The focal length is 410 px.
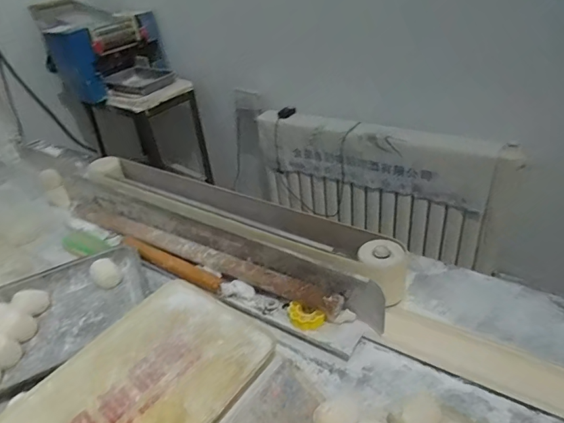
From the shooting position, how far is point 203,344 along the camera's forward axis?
1.911ft

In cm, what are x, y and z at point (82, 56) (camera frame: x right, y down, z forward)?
(-84.7, -65.7, 175.9)

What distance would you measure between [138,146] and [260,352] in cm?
175.6

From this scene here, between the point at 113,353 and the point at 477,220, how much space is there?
1205 mm

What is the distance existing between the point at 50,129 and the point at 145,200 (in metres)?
1.543

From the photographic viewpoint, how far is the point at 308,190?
1758mm

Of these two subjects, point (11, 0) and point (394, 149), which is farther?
point (11, 0)

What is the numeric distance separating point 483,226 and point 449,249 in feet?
0.591

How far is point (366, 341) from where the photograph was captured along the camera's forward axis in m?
0.675

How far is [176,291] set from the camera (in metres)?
0.677

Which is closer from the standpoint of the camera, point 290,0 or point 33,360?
point 33,360

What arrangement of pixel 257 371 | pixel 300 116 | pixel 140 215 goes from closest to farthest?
pixel 257 371 → pixel 140 215 → pixel 300 116

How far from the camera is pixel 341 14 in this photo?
1.149m

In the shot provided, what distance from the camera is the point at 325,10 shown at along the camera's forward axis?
47.25 inches

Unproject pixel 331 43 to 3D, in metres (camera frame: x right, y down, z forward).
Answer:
(0.151, -0.517, 1.271)

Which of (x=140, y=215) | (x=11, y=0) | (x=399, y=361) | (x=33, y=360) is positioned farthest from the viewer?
(x=11, y=0)

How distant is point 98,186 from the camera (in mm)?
1038

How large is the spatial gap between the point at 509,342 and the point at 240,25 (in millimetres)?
1377

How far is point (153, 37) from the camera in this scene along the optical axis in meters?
1.879

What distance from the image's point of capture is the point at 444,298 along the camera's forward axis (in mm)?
731

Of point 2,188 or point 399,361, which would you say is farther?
point 2,188

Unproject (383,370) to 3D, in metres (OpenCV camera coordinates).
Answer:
(0.154, 0.241, 0.630)

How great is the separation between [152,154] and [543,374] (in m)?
1.527
